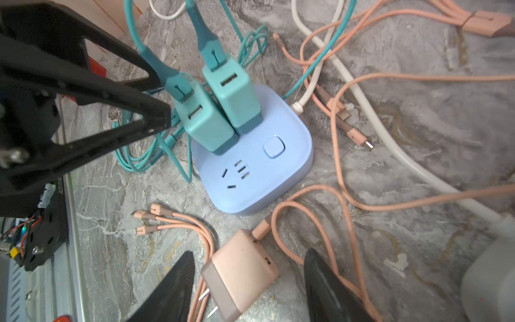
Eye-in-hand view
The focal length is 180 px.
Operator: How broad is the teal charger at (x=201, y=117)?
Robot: 0.026 metres
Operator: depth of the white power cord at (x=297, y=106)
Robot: 0.160 metres
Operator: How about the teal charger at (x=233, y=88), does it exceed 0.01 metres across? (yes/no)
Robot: Yes
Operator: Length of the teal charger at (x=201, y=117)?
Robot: 0.049 metres
